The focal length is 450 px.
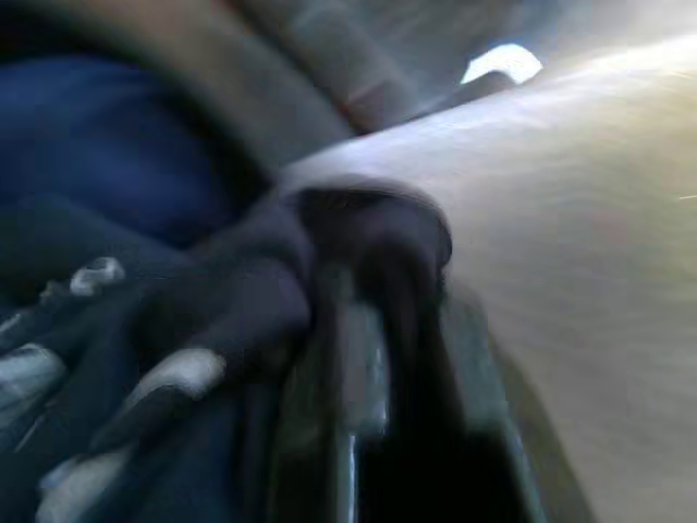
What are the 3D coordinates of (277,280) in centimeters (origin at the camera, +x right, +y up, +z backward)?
(-1.5, -0.4, -8.5)

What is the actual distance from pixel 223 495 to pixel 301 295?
34 mm

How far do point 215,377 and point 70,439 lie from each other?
27 millimetres

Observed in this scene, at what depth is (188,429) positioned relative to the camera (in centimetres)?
6.6

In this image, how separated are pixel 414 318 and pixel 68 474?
5.9 cm

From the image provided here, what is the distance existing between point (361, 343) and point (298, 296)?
0.02 meters

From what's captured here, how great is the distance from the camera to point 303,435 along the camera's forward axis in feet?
0.20

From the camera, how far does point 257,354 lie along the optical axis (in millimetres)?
73

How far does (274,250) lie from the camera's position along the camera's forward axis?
0.315 ft

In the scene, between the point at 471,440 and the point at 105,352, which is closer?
the point at 471,440

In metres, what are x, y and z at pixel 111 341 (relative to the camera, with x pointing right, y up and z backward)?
(-0.048, -0.016, -0.088)

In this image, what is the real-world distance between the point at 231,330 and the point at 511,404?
4.4cm

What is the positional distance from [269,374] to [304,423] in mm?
15

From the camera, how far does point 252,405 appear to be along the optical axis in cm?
7.0

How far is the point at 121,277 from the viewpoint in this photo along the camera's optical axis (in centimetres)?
11.8

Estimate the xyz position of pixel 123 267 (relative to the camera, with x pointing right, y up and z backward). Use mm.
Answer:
(-64, -2, -122)

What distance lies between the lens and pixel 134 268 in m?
0.12

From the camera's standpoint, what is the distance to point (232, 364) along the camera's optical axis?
7.1 centimetres

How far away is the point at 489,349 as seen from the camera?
0.216 feet

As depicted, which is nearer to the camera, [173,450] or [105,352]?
[173,450]
